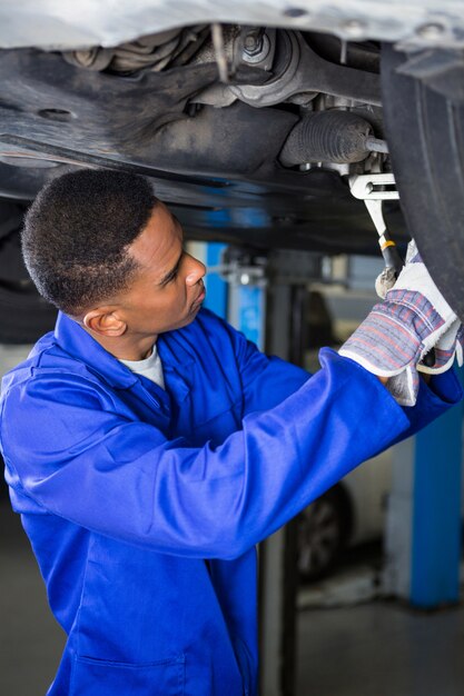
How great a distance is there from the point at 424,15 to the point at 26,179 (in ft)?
2.85

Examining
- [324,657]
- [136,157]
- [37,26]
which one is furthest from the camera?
[324,657]

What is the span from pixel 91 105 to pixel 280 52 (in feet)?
0.78

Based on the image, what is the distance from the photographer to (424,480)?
412 cm

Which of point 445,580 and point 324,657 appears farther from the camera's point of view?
point 445,580

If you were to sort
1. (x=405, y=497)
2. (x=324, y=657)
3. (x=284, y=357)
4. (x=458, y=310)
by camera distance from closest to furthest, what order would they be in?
(x=458, y=310)
(x=284, y=357)
(x=324, y=657)
(x=405, y=497)

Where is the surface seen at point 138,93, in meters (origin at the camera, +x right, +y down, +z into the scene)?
(-0.10, -0.28, 0.95)

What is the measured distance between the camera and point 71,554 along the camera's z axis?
1296 mm

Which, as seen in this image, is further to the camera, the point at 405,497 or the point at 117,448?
the point at 405,497

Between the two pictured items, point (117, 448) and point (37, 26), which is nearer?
point (37, 26)

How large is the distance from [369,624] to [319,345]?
4.35 ft

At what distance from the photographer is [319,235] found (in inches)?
76.9

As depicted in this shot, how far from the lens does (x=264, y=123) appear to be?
1.14m

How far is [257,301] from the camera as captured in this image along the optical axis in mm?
2857

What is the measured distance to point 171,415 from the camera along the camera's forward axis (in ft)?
4.46

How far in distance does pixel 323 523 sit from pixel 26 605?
1349 mm

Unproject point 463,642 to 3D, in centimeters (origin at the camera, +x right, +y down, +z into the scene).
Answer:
(100, 127, 365)

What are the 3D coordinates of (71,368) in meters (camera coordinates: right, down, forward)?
(-0.22, 0.03, 1.17)

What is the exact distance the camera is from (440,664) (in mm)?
3385

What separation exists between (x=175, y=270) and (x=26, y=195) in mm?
383

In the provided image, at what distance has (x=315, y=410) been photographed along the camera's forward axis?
0.97 m

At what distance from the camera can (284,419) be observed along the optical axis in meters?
0.98

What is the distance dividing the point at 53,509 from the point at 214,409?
369 millimetres
